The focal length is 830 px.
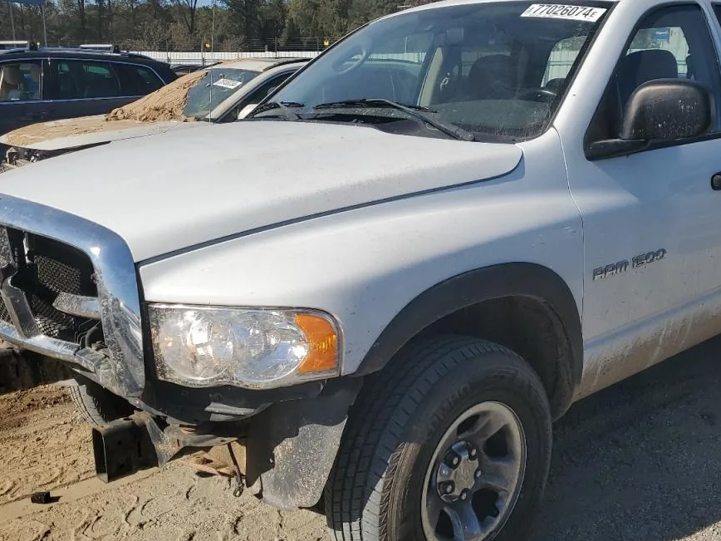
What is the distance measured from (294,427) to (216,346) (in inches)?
13.3

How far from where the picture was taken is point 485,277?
2.53 metres

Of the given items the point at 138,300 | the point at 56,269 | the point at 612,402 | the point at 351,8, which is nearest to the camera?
the point at 138,300

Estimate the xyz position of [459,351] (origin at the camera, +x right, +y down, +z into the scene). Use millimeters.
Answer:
(306, 248, 2530)

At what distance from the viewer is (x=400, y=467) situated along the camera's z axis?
2373mm

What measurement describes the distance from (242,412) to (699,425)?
271cm

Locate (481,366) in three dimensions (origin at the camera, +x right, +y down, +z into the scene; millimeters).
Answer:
(372, 294, 2520)

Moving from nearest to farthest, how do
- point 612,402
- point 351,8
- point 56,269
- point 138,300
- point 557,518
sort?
point 138,300 → point 56,269 → point 557,518 → point 612,402 → point 351,8

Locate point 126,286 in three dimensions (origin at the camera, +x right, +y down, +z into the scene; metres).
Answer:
(-0.60, 0.04, 2.18)

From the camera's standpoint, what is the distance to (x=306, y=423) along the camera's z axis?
7.54ft

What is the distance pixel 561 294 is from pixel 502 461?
60cm

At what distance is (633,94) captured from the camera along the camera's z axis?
9.63 feet

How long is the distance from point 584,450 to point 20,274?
249cm

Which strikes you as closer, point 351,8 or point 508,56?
point 508,56

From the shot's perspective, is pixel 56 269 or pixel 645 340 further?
pixel 645 340

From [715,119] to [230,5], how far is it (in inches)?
2101

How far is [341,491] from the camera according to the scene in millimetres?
2409

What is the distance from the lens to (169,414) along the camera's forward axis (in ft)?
7.45

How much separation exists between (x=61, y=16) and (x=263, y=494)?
5433cm

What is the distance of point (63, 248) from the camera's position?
8.37 ft

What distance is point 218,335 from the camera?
2.17m

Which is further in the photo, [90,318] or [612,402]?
[612,402]

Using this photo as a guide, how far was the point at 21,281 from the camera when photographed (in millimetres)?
2635
